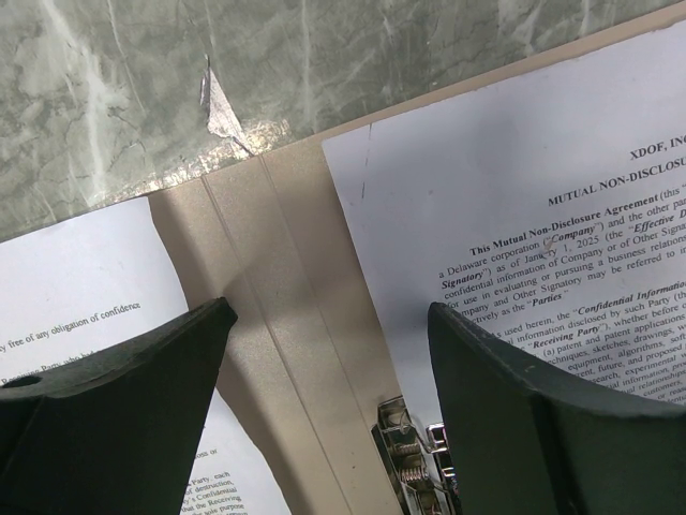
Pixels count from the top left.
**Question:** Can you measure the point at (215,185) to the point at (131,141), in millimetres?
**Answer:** 30 millimetres

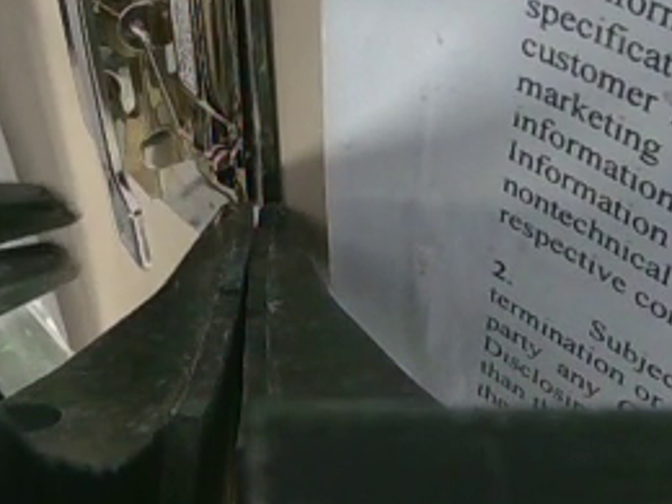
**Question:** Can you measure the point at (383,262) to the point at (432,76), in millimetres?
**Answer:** 33 millimetres

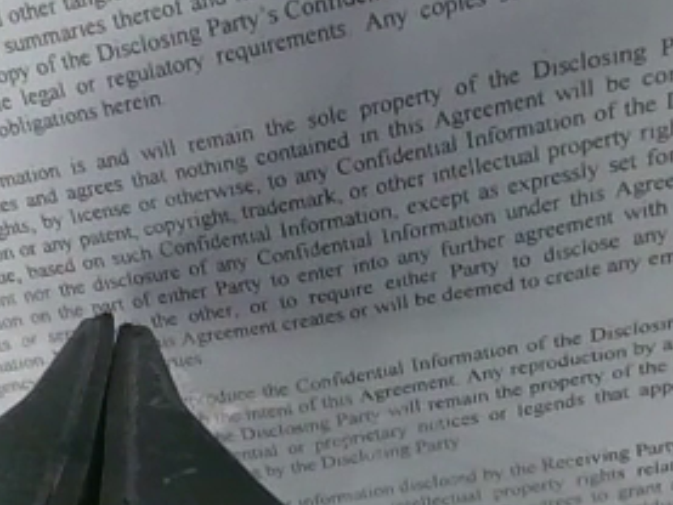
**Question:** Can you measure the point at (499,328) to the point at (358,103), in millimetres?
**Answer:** 47 millimetres

